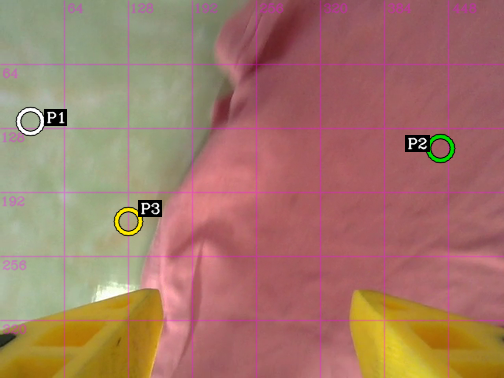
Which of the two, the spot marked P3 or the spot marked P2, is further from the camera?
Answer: spot marked P2
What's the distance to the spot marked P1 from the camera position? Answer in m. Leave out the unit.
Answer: 0.185
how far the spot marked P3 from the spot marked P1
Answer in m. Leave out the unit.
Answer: 0.084
